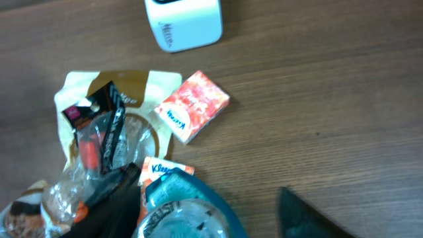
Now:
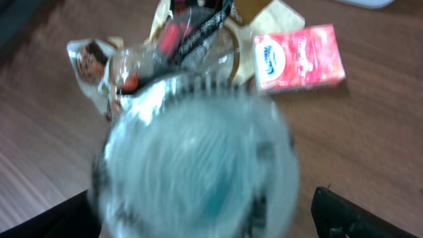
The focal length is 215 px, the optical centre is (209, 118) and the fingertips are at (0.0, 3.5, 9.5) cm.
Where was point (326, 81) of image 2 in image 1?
[220, 106]
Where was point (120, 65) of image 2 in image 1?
[57, 202]
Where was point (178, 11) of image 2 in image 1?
[81, 127]
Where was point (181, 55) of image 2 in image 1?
[107, 159]
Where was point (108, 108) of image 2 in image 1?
out of view
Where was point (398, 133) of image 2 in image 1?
[283, 108]
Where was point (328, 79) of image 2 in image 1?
[220, 105]
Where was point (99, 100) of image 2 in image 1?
out of view
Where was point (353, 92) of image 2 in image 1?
[242, 100]
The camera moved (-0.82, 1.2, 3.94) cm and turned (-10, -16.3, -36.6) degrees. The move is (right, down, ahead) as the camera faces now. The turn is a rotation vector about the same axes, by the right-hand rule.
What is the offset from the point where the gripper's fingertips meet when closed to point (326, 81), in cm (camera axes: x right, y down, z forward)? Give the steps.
In image 1: (220, 106)
Lens distortion: small, but the point shifts too little to triangulate reliably
Estimated depth ~ 18.7 cm
Right of the camera = (x - centre x) * depth / focal length = (326 - 209) * 18.7 / 215 = 10.2 cm
Down from the camera = (y - centre y) * depth / focal length = (81 - 118) * 18.7 / 215 = -3.2 cm
Offset = (right, down, depth) - fingertips = (10.2, -3.2, 18.7) - (0.0, 3.5, 9.5) = (10.2, -6.7, 9.2) cm
Would closing now pinch that exact spot? no
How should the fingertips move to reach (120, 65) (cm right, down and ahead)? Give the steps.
In image 1: (57, 202)
Lens distortion: small
Without the rotation = (57, 202) rotated by (10, 16.3, 36.6) degrees = (128, 83)
Shift in y = 83 - 65 = 18 px
Pixels from centre = 83 - 118 = -35 px
Depth = (focal length * move down - pixels from centre * move ahead) / shift = (215 * 1.2 - (-35) * 3.94) / 18 = (258 - (-137.9)) / 18 = 395.9 / 18 = 22.0 cm
Right of the camera = (x - centre x) * depth / focal length = (120 - 209) * 22.0 / 215 = -9.1 cm
Down from the camera = (y - centre y) * depth / focal length = (65 - 118) * 22.0 / 215 = -5.4 cm
Offset = (right, down, depth) - fingertips = (-9.1, -5.4, 22.0) - (0.0, 3.5, 9.5) = (-9.1, -8.9, 12.5) cm
Would closing now pinch that exact spot? no
